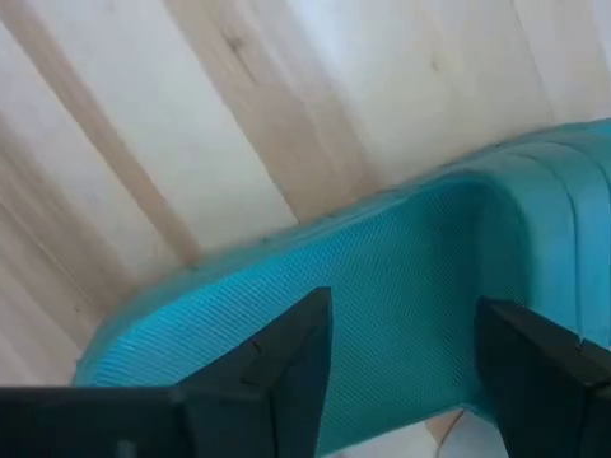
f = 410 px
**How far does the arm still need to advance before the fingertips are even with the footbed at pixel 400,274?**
4.0 centimetres

